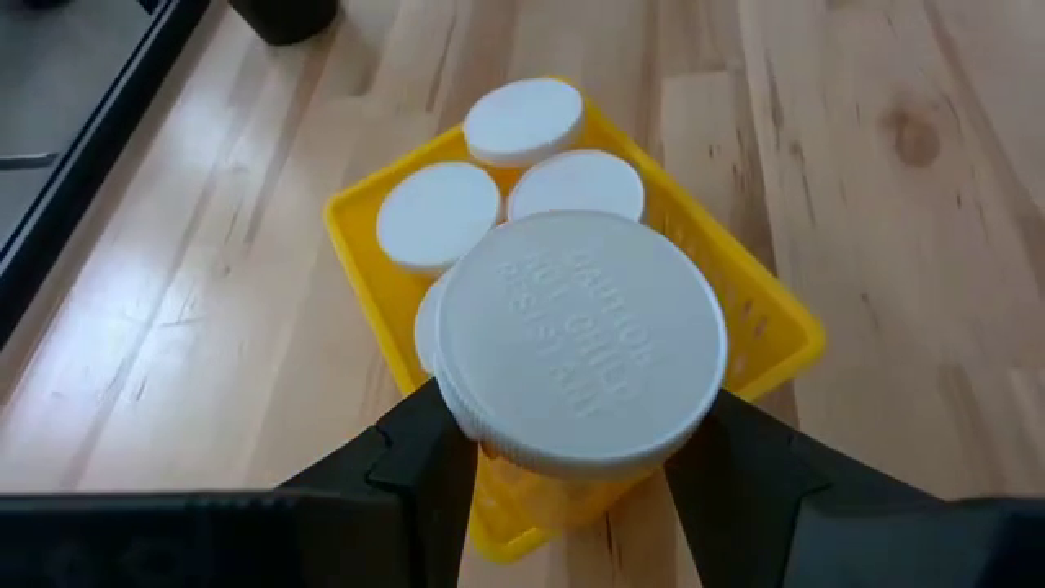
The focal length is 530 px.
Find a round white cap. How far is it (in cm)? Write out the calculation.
Position in the image: (441, 209)
Edge pixels: (388, 256), (485, 171)
Size in pixels = sqrt((485 - 388)^2 + (256 - 171)^2) = 129 px
Real size ≈ 4.5 cm
Depth = focal length * real size / size in pixels = 530 * 4.5 / 129 = 18.5 cm
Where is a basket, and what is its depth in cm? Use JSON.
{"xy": [774, 329], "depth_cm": 15.1}
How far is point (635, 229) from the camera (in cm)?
9.1
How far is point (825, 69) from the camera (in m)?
0.268
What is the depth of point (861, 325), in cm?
20.4
